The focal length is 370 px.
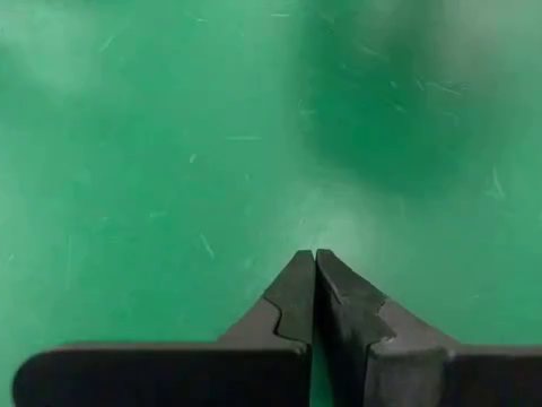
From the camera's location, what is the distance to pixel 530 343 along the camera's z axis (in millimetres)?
90

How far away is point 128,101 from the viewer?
12.7cm

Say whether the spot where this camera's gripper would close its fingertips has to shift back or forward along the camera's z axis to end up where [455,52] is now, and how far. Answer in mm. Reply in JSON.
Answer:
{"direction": "forward", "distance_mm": 22}

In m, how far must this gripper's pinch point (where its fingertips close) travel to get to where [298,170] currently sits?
0.03

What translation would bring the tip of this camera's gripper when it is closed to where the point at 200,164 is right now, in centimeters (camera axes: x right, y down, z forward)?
(-3.6, -3.2, 0.8)

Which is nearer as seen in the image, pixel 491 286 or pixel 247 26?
pixel 491 286

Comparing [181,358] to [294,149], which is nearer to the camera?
[181,358]

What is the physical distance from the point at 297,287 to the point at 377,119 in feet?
0.23

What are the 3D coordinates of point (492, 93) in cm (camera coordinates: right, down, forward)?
(7.6, -3.8, 12.3)

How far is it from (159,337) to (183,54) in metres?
0.10

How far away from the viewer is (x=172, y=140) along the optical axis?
12.0 centimetres

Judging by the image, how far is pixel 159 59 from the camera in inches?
5.29

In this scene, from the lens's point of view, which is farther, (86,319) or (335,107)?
(335,107)

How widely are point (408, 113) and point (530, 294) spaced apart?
65mm

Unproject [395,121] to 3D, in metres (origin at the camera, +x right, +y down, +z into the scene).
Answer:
(0.041, -0.027, 0.120)

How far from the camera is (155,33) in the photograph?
0.458 ft

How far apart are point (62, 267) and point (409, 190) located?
104mm

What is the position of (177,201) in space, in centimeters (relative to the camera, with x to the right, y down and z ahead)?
(-2.8, -0.1, 11.2)

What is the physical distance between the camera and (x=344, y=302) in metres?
0.07

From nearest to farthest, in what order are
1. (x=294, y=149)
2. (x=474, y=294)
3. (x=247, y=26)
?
(x=474, y=294)
(x=294, y=149)
(x=247, y=26)

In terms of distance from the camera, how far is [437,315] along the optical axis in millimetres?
94

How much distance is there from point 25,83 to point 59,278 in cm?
7.6

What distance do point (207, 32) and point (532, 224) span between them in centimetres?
12.8

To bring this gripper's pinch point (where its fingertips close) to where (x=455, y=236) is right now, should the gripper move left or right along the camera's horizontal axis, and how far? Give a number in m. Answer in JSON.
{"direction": "right", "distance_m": 0.040}

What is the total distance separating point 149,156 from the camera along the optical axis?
118 mm

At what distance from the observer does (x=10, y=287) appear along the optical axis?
0.10 m

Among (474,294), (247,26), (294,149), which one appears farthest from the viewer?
(247,26)
